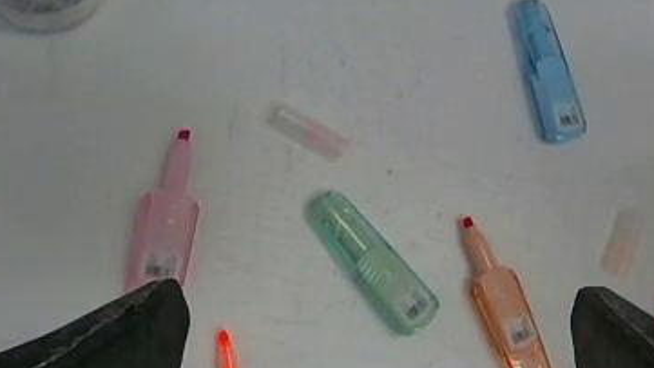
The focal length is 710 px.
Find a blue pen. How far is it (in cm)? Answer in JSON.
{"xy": [549, 82], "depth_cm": 40.6}
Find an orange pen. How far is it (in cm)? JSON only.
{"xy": [497, 290], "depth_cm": 38.3}
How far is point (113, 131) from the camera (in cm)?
33.9
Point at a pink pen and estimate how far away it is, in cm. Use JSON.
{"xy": [167, 213], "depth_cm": 33.2}
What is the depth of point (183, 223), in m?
0.335
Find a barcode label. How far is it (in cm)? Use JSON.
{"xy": [520, 332], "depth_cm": 38.4}
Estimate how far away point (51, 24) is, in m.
0.324
